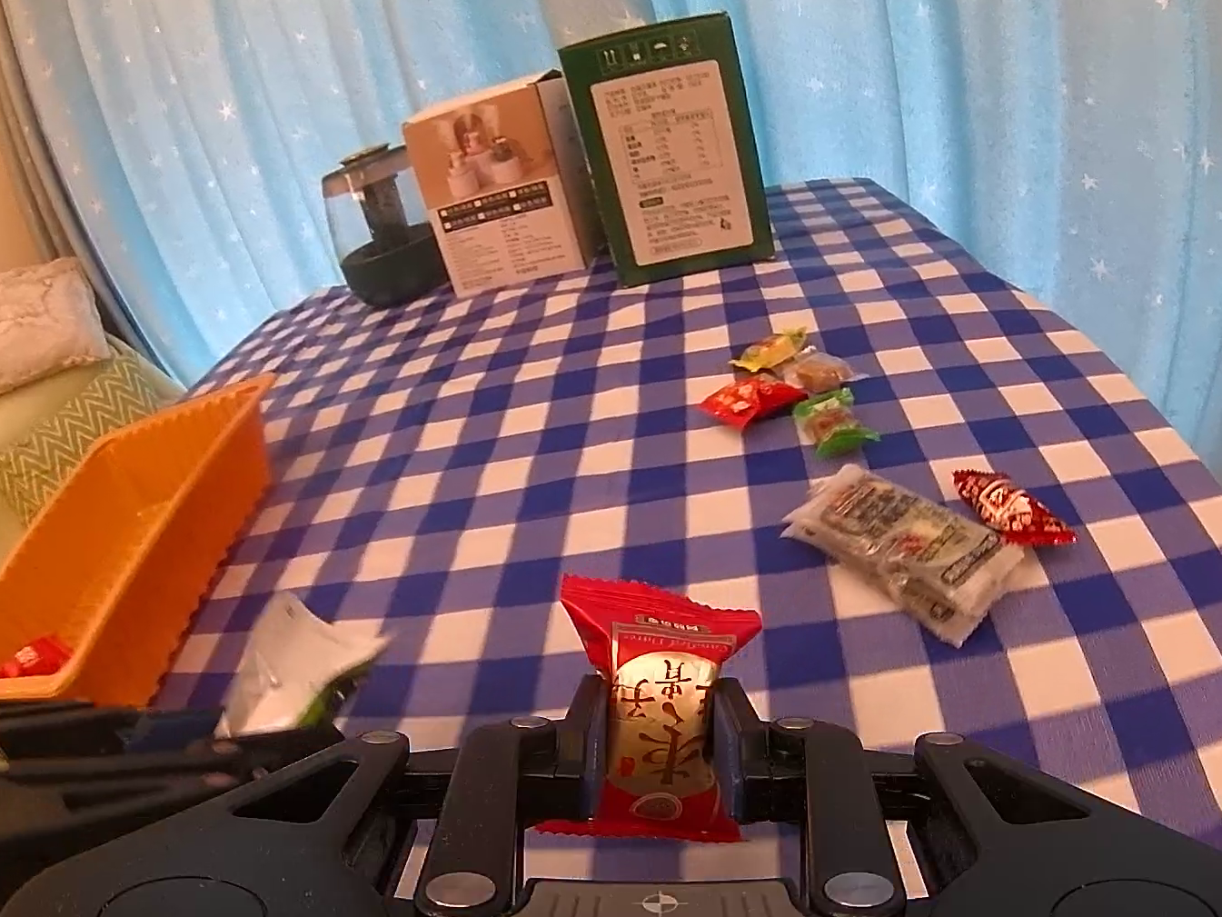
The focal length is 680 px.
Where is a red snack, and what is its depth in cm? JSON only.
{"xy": [658, 646], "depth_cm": 13.7}
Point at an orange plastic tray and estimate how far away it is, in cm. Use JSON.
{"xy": [163, 535], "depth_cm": 28.9}
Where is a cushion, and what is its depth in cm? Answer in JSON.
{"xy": [117, 392], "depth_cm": 103.6}
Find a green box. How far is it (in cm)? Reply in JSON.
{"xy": [658, 96], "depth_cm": 42.0}
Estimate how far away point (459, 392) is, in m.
0.440
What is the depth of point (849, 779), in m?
0.078
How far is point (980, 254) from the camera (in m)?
0.743
